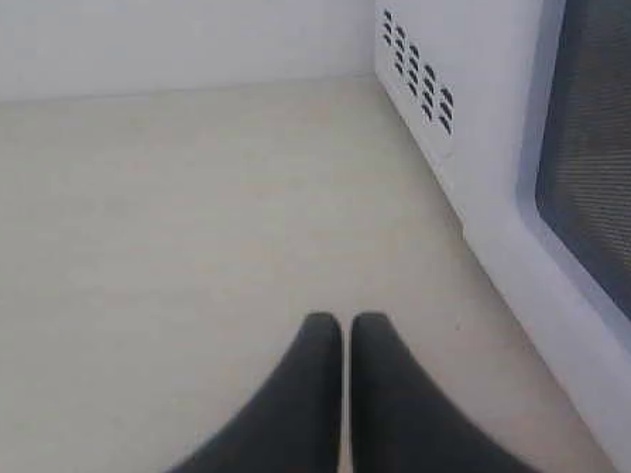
(1) What is the distance between the camera and the spot at (116, 369)? Roughly is fine. Use a full sentence.
Solution: The range from the camera to the spot at (116, 369) is 38 centimeters.
(2) I want to know how far the pale counter located at (115, 268) is from the camera. Roughly is fine. Use a full sentence.
Solution: From the viewpoint of this photo, the pale counter located at (115, 268) is 44 centimeters away.
(3) Report the depth value at the spot at (513, 170). Roughly is fine. Use a full sentence.
Solution: Relative to the camera, the spot at (513, 170) sits at a depth of 36 centimeters.
(4) Is the spot at (31, 291) farther from the camera than the spot at (397, 199)? Reply YES or NO.
Solution: NO
(5) I'm wondering how far the spot at (323, 219) is from the pale counter located at (115, 268). Roughly is fine. Use a full sentence.
Solution: The vector from the pale counter located at (115, 268) to the spot at (323, 219) has a length of 14 centimeters.
(6) what is distance of the spot at (148, 391) to the camera
Roughly is fine. Use a full sentence.
Solution: Relative to the camera, the spot at (148, 391) sits at a depth of 36 centimeters.
